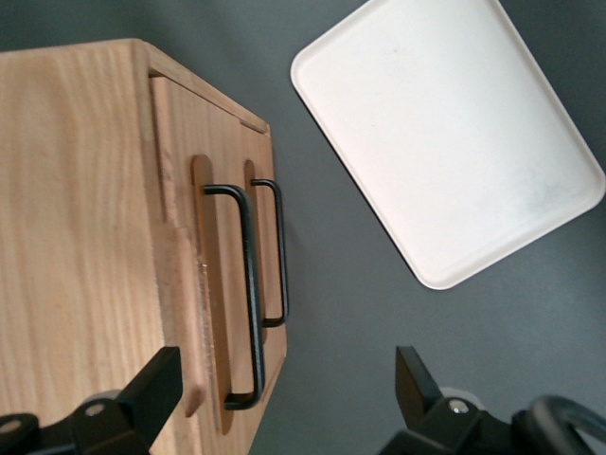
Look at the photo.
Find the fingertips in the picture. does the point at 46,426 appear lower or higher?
lower
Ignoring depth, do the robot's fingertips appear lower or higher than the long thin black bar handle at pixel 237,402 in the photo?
higher
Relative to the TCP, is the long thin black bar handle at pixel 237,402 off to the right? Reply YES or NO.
NO
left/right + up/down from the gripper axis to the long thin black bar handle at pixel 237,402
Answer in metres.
0.043 to the left / 0.090 down
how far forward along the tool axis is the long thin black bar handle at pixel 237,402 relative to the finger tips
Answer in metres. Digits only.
0.103
